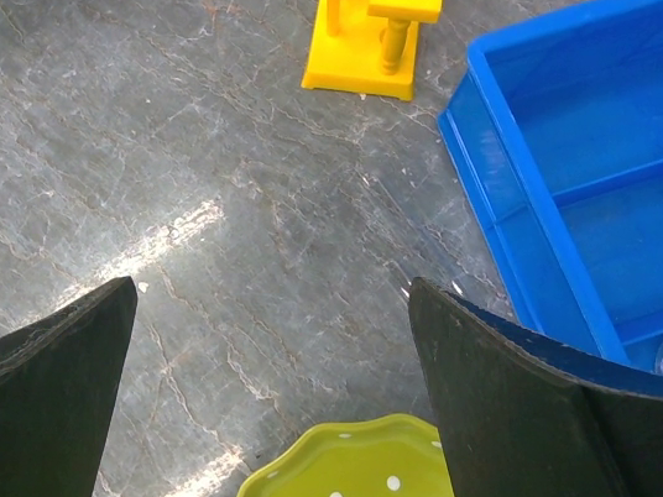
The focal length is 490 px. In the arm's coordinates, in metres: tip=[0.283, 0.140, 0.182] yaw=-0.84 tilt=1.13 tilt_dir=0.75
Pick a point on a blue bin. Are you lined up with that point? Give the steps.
Blue bin: at (558, 119)
Spot straight below the gripper: (284, 326)
Gap right in the image ≈ 0.190 m
Gap up in the image ≈ 0.136 m
Image right, in the arm's axes = (cos(yaw), sin(yaw)) = (cos(-0.84), sin(-0.84)) = (0.667, -0.745)
Image up, in the arm's axes = (-sin(yaw), cos(yaw)) = (0.745, 0.667)
Move = gap right × image right + gap up × image up = 0.190 × (0.667, -0.745) + 0.136 × (0.745, 0.667) = (0.228, -0.051) m
Goal = tip + move = (0.283, 0.140) + (0.228, -0.051) = (0.511, 0.089) m
Length of the move = √(0.228² + (-0.051)²) = 0.234 m
Lined up (within 0.02 m)? 0.234 ≥ 0.02, so no
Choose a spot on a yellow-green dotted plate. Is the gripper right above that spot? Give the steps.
Yellow-green dotted plate: at (380, 470)
Spot straight below the gripper: (284, 326)
Gap right in the image ≈ 0.056 m
Gap up in the image ≈ -0.085 m
Image right, in the arm's axes = (cos(yaw), sin(yaw)) = (cos(-0.84), sin(-0.84)) = (0.667, -0.745)
Image up, in the arm's axes = (-sin(yaw), cos(yaw)) = (0.745, 0.667)
Move = gap right × image right + gap up × image up = 0.056 × (0.667, -0.745) + (-0.085) × (0.745, 0.667) = (-0.026, -0.098) m
Goal = tip + move = (0.283, 0.140) + (-0.026, -0.098) = (0.257, 0.042) m
Length of the move = √((-0.026)² + (-0.098)²) = 0.101 m
Lined up (within 0.02 m)? 0.101 ≥ 0.02, so no
